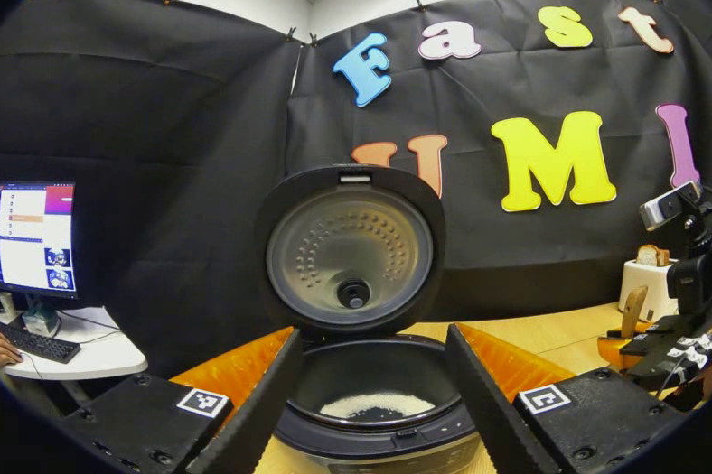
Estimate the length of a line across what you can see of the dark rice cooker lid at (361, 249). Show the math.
Real size ≈ 20.9 cm
Opposite edges: (261, 255), (443, 245)
Size in pixels = √((443 − 261)² + (255 − 245)²) = 182 px
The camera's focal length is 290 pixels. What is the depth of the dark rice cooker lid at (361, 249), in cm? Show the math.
Distance = focal length × real size ÷ size in pixels = 290 × 20.9 ÷ 182 = 33.3 cm
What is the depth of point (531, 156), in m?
0.661
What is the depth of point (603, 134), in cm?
55.6
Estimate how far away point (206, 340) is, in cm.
73.0
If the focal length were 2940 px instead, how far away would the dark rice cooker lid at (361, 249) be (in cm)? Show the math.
Distance = focal length × real size ÷ size in pixels = 2940 × 20.9 ÷ 182 = 337.6 cm
